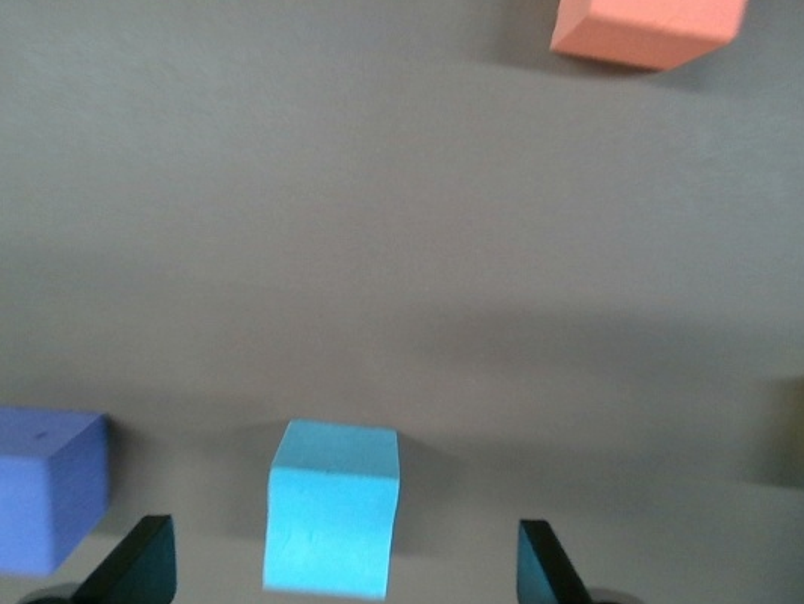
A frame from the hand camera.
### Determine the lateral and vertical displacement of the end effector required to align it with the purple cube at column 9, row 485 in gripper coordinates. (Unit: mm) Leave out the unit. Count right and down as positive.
(-164, 29)

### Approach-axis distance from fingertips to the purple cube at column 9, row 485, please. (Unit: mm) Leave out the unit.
102

